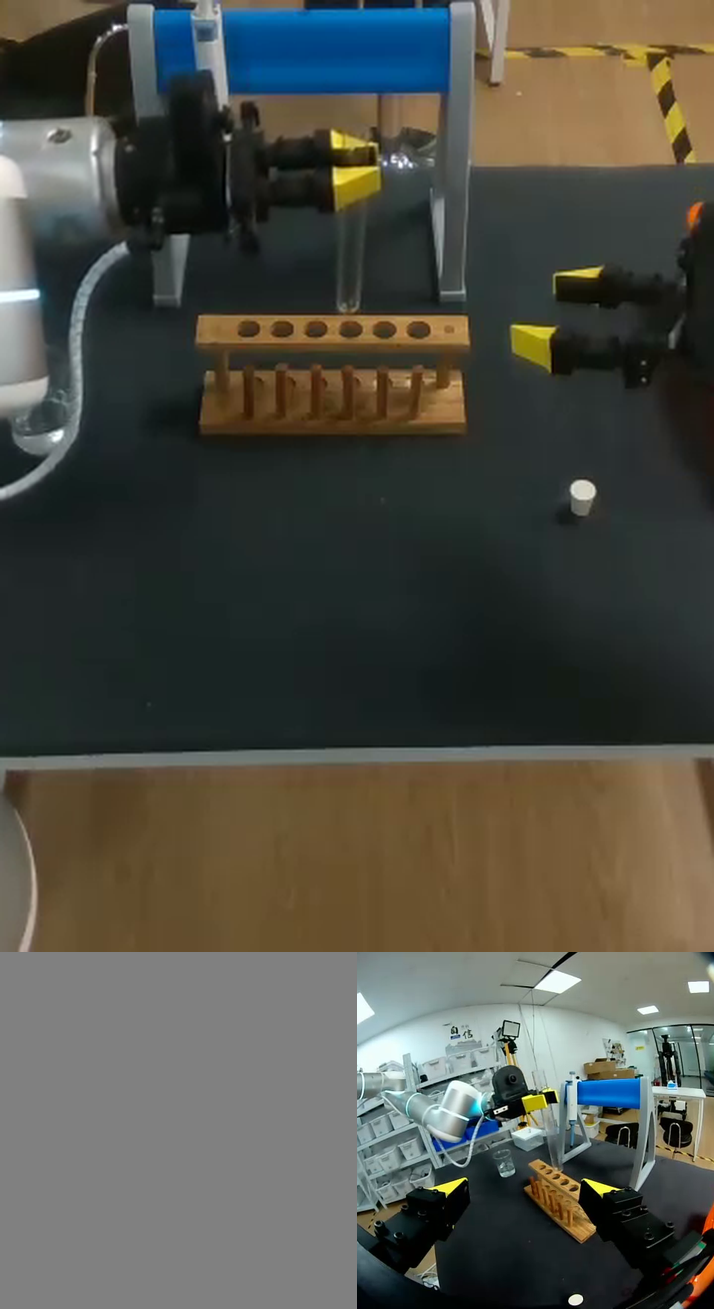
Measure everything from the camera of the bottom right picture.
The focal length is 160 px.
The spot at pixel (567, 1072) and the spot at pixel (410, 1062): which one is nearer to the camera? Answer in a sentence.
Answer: Measured from the camera, the closer of the spot at pixel (567, 1072) and the spot at pixel (410, 1062) is the spot at pixel (410, 1062).
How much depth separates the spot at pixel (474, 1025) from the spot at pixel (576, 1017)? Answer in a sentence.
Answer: The spot at pixel (576, 1017) sits deeper in the scene than the spot at pixel (474, 1025), by 1.02 m.
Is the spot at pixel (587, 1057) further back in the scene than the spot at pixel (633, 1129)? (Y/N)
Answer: Y
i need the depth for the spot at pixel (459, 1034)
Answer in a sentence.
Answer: As far as I can tell, the spot at pixel (459, 1034) is 1.92 m from the camera.
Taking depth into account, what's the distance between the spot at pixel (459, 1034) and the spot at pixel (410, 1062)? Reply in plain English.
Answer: Straight-line distance, the spot at pixel (459, 1034) to the spot at pixel (410, 1062): 1.02 m.
